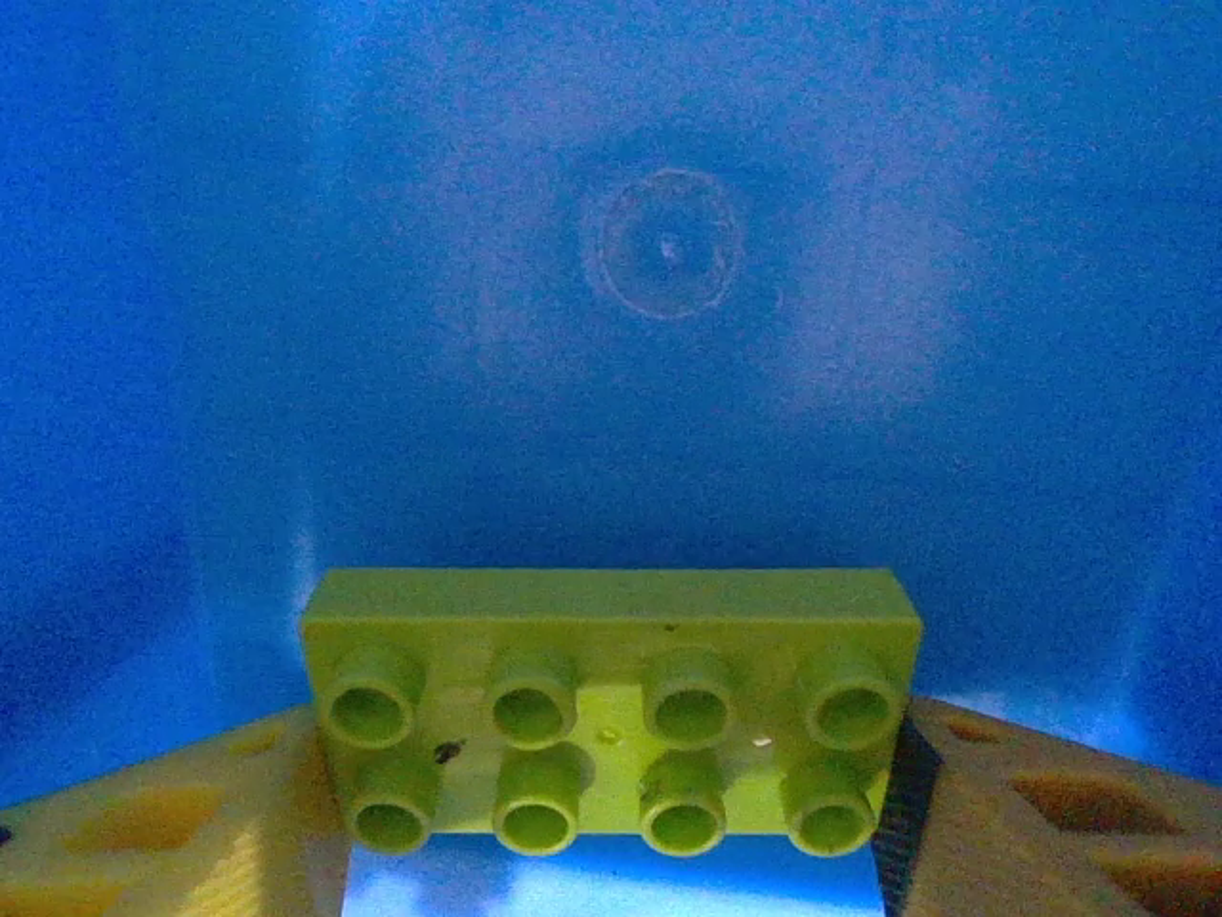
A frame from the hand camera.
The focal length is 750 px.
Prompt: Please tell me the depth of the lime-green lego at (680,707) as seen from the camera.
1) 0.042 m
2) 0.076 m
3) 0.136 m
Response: 2

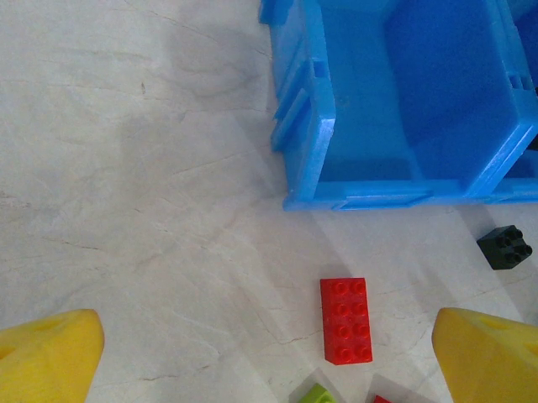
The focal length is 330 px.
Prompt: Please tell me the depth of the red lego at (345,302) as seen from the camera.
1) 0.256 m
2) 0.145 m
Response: 1

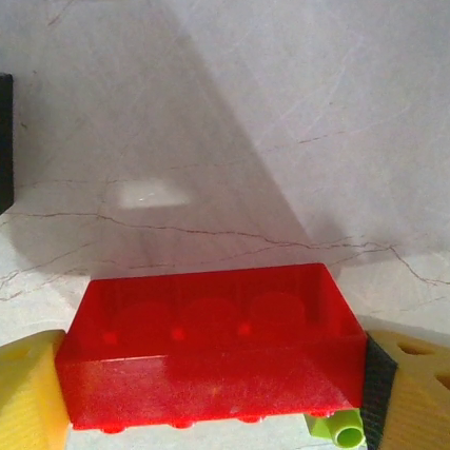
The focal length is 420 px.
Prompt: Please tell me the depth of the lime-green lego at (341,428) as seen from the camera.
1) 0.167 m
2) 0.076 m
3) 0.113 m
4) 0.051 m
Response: 3

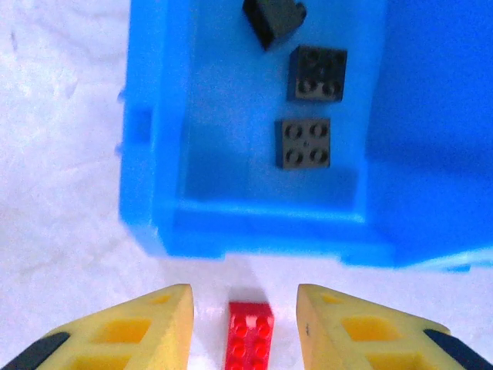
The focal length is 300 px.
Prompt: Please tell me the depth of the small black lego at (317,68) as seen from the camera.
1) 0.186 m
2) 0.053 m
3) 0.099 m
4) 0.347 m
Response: 1

